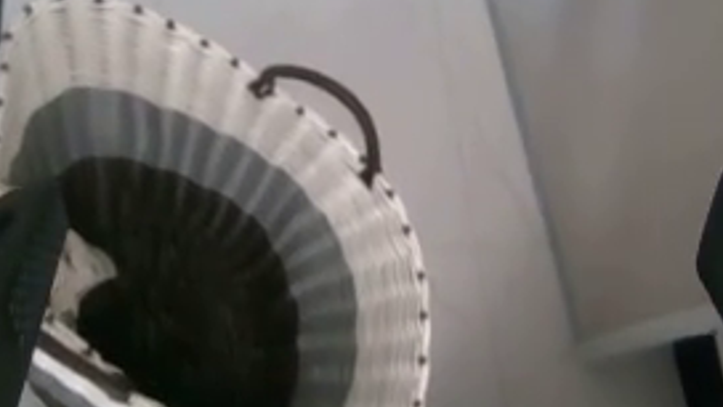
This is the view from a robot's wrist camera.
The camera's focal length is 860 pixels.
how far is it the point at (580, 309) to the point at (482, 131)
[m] ~0.34 m.
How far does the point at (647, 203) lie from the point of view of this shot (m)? ~1.32 m.
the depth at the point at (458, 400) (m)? ~1.32 m.
